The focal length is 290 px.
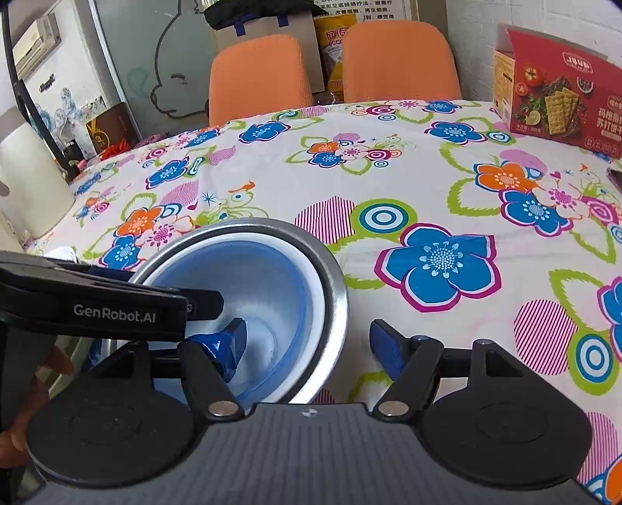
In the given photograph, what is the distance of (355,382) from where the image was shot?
0.146 m

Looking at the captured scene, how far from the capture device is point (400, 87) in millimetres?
758

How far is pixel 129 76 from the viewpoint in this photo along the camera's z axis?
4.035 ft

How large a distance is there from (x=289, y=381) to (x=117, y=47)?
6.362 ft

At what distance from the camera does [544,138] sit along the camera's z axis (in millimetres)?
298

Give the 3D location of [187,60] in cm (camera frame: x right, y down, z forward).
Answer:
(-65.5, -102.7, 118.8)

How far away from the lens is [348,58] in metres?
0.744

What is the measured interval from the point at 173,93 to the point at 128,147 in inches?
15.64

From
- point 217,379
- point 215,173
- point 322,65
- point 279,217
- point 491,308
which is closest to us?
point 217,379

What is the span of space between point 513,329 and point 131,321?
20.0cm

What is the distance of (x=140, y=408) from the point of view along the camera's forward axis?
0.162ft

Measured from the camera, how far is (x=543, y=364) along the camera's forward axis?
12.1 centimetres

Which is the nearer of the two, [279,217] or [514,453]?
[514,453]

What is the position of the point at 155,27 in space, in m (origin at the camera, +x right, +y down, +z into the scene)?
(-0.834, -1.210, 1.028)

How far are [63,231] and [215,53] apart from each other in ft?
4.185

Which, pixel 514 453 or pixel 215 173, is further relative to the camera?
pixel 215 173

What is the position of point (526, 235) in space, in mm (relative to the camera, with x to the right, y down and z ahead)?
(176, -14, 190)

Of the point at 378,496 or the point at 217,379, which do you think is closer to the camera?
the point at 378,496

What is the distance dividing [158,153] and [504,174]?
0.557 meters

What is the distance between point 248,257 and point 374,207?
0.428 feet

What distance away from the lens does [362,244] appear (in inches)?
8.59

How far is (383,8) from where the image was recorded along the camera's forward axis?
0.917 meters

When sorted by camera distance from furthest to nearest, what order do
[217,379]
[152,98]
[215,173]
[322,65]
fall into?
[152,98] → [322,65] → [215,173] → [217,379]
